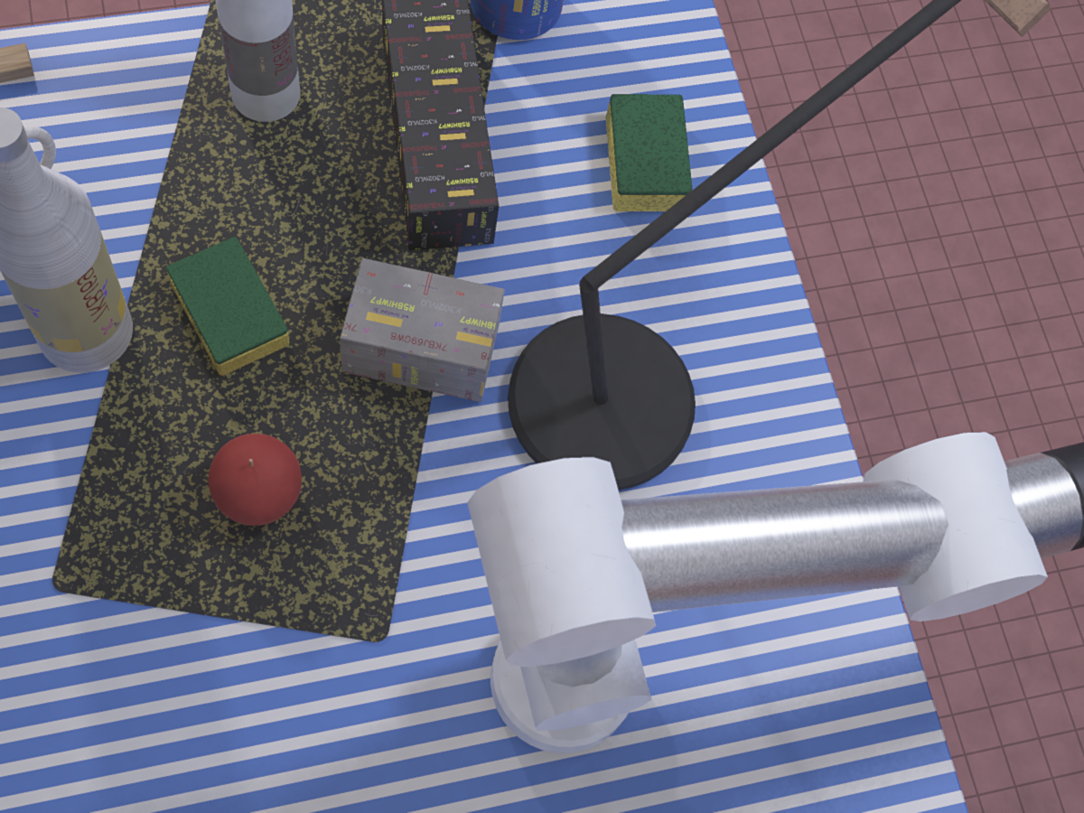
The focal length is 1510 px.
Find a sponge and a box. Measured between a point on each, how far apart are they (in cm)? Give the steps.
Sponge: pixel (648, 151), depth ≈ 130.6 cm
Box: pixel (421, 330), depth ≈ 118.4 cm
Offset in the image plane ≈ 24.6 cm
Depth offset = 130.6 - 118.4 = 12.2 cm
Straight-line distance = sqrt(offset in the image plane^2 + depth offset^2) = sqrt(24.6^2 + 12.2^2) = 27.5 cm
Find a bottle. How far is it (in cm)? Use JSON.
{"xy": [57, 259], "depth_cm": 104.7}
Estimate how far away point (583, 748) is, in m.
1.13
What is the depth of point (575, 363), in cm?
124.2
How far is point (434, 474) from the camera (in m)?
1.21
